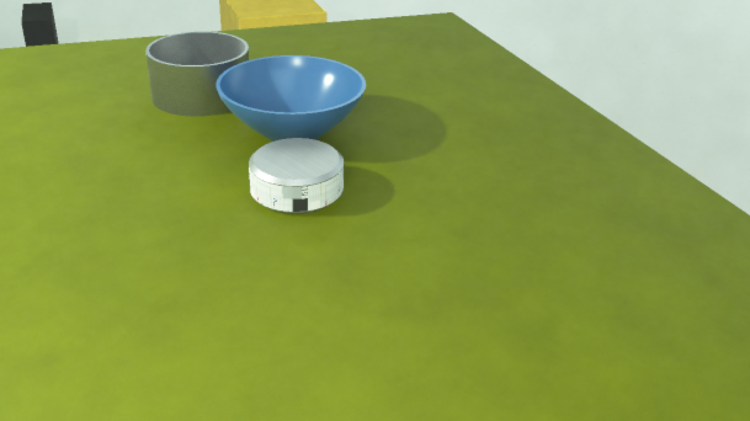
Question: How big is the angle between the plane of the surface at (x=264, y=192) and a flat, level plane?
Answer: Around 90 degrees.

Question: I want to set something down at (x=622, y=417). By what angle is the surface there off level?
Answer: Around 0 degrees.

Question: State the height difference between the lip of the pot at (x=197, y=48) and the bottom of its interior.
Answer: Around 52 mm.

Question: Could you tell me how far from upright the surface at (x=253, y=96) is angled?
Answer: Around 41 degrees.

